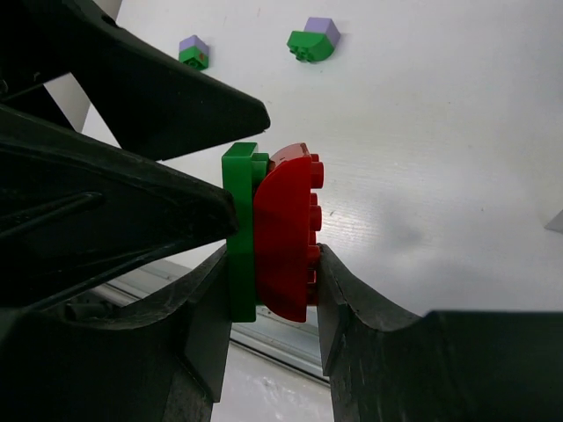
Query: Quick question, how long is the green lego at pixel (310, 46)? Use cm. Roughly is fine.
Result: 6 cm
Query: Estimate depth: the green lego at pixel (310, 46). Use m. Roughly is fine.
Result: 0.40 m
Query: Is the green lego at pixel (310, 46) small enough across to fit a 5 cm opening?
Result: yes
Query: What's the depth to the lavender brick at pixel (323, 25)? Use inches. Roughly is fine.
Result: 16 in
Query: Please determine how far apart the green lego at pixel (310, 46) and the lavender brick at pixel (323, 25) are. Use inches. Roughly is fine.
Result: 1 in
